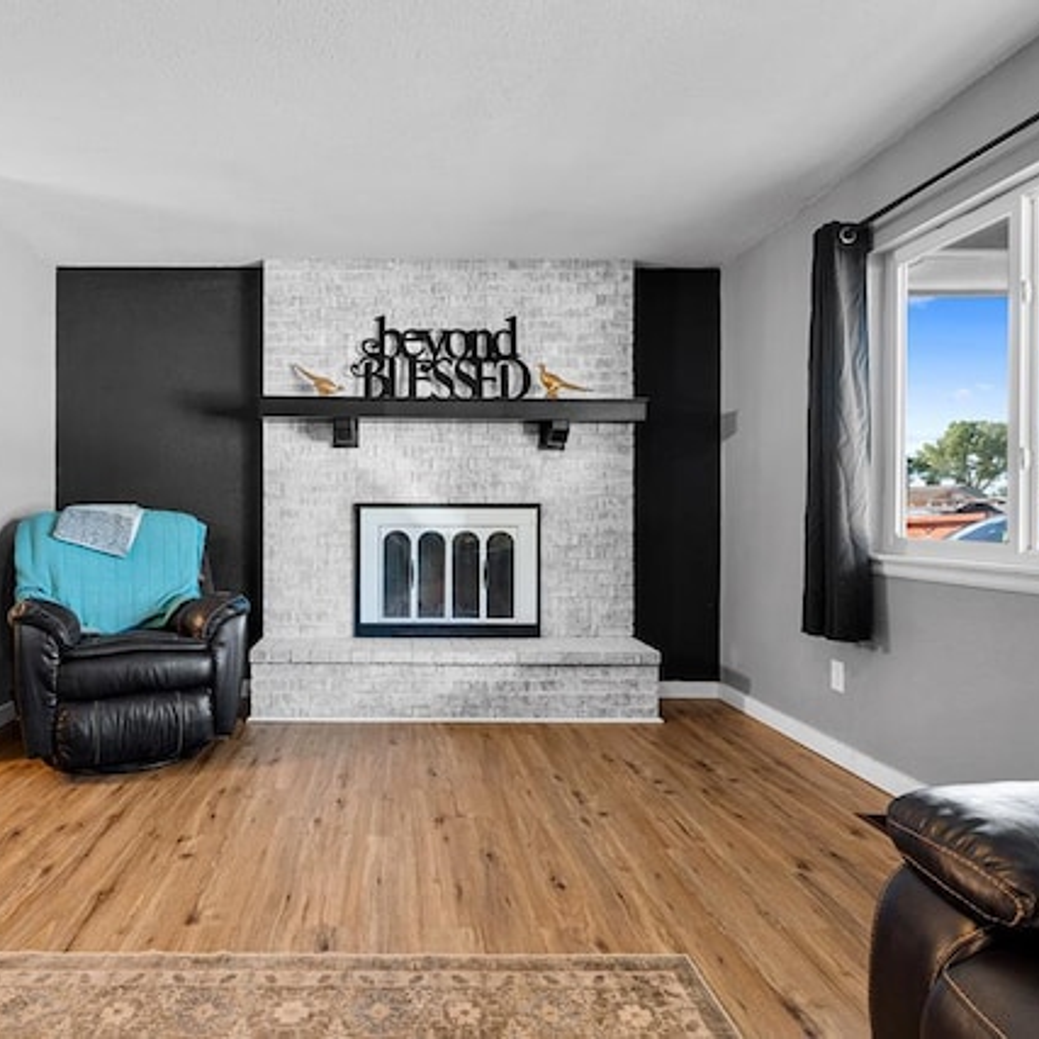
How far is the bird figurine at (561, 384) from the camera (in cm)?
483.6
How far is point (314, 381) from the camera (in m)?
4.857
